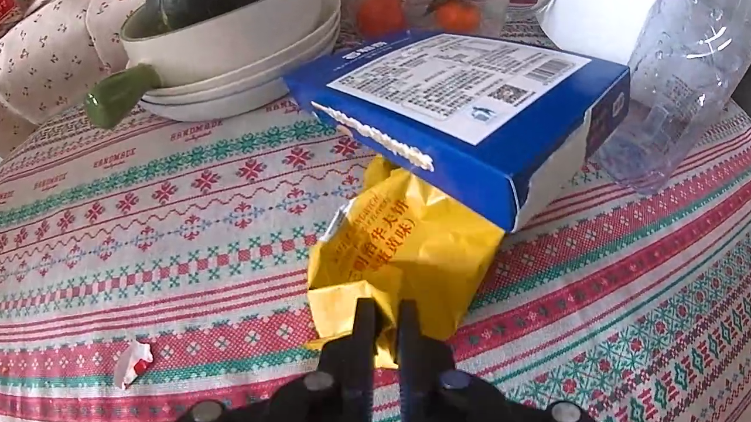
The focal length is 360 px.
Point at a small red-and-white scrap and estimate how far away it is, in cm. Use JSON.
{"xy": [135, 362], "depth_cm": 12.8}
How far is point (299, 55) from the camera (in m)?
0.199
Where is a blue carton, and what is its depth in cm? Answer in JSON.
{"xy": [460, 98], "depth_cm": 11.9}
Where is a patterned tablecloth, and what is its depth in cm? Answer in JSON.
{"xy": [167, 215], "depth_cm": 17.6}
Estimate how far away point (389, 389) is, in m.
0.130
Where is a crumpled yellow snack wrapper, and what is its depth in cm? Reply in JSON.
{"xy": [407, 255], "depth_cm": 13.7}
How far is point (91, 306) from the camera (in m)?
0.141
